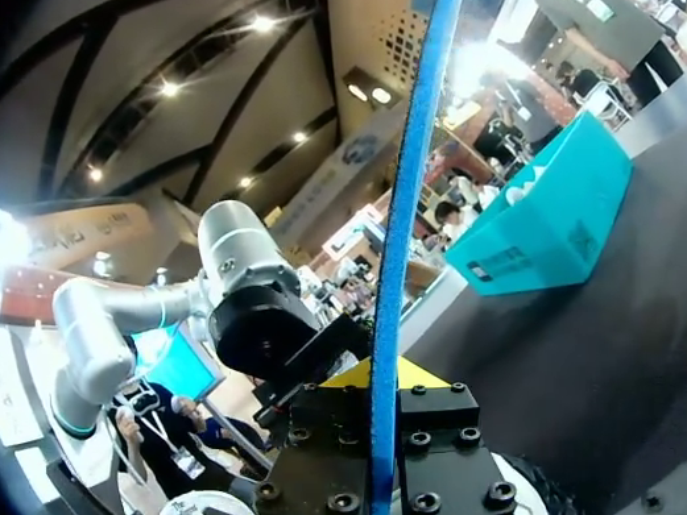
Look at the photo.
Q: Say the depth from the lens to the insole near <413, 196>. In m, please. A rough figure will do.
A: 0.06 m.
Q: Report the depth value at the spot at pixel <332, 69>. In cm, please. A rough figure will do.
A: 560 cm.
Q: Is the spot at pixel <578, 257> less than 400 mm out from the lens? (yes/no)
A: Yes.
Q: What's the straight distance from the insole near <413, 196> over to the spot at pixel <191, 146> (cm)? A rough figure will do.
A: 595 cm.
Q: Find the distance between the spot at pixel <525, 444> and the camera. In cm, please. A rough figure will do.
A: 16 cm.
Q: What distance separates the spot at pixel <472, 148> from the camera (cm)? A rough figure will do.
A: 572 cm.
